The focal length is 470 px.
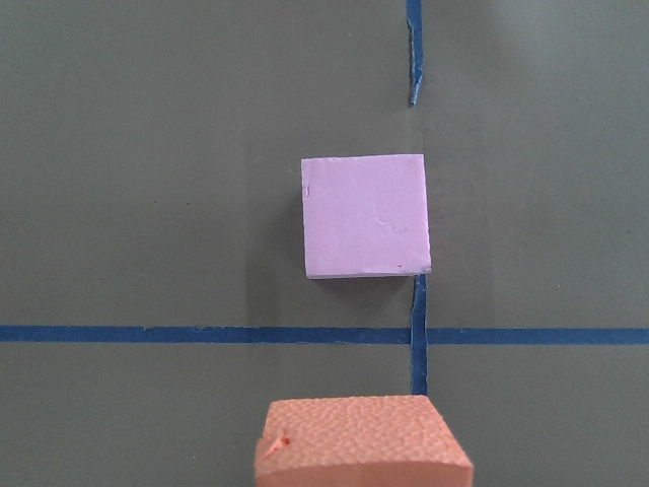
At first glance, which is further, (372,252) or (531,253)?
(531,253)

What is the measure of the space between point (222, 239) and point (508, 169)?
18.5 cm

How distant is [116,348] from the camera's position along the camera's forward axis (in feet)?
0.932

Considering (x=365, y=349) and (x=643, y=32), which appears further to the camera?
(x=643, y=32)

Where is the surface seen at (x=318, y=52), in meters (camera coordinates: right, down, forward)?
(-0.004, -0.125, 0.305)

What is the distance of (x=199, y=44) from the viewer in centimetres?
30.5

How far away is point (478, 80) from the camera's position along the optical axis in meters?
0.303

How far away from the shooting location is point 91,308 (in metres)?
0.286

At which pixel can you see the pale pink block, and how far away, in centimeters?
(366, 214), 23.5 centimeters

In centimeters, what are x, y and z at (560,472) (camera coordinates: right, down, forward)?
(14.0, 13.5, 27.8)

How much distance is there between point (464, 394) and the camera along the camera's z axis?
0.282 metres

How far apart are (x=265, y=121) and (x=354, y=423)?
8.66 inches

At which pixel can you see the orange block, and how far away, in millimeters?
[364,442], 117 millimeters

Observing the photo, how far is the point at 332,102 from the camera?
301 mm

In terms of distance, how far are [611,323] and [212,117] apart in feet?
0.917

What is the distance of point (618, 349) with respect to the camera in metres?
0.286

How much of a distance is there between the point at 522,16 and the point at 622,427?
10.44 inches

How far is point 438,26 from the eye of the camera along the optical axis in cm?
30.7

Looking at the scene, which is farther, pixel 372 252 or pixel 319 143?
pixel 319 143
